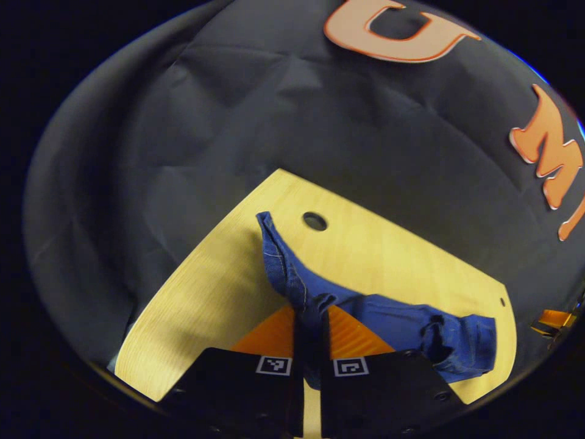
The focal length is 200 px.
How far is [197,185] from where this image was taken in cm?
29.6

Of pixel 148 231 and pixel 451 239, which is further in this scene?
pixel 148 231

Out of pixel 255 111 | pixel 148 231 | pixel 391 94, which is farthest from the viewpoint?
pixel 148 231

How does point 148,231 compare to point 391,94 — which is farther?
point 148,231

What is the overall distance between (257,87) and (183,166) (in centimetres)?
17.7

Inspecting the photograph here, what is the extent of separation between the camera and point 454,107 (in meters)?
0.114

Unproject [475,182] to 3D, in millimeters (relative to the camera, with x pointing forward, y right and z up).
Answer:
(158, 223, 55)

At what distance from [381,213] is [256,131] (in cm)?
22.3

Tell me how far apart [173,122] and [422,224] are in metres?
0.413

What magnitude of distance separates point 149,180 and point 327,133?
0.298 metres

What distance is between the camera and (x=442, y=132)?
144 millimetres

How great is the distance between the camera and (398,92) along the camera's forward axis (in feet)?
0.456

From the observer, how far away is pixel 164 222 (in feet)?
1.055

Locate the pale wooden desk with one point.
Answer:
(216, 292)

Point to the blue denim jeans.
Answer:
(386, 324)

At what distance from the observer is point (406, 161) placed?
0.194 meters

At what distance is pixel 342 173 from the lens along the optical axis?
0.808 ft

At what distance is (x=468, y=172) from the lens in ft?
0.511

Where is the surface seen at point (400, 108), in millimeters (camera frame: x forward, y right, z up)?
(152, 110, 136)
